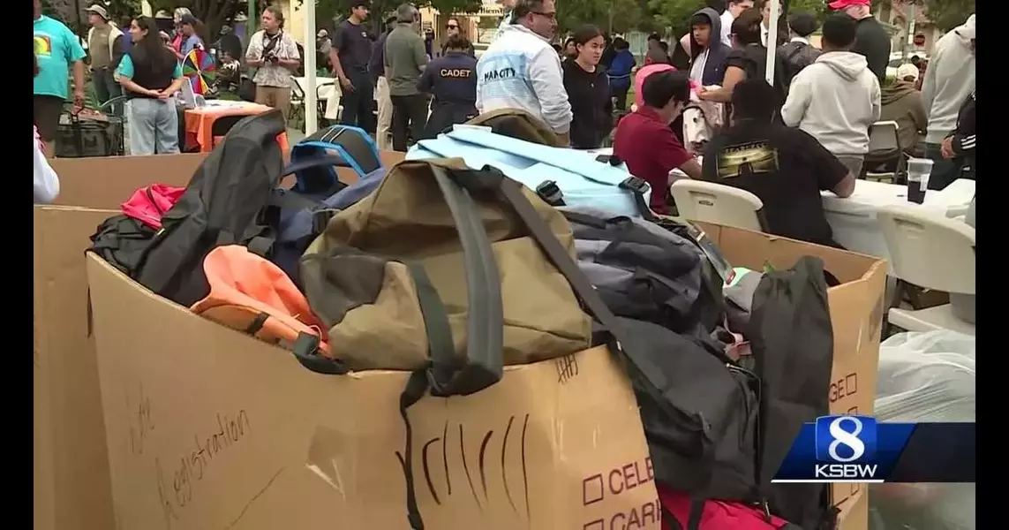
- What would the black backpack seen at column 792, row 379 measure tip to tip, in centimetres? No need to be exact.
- 40 centimetres
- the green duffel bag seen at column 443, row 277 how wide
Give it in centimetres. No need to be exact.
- 33 centimetres
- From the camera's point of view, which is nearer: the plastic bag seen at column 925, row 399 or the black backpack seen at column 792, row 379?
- the black backpack
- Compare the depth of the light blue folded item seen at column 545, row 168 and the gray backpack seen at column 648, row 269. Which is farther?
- the light blue folded item
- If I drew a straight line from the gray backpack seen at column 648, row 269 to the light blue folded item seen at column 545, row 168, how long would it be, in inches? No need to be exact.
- 22 inches
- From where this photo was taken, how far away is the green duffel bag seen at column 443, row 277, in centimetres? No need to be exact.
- 211 centimetres
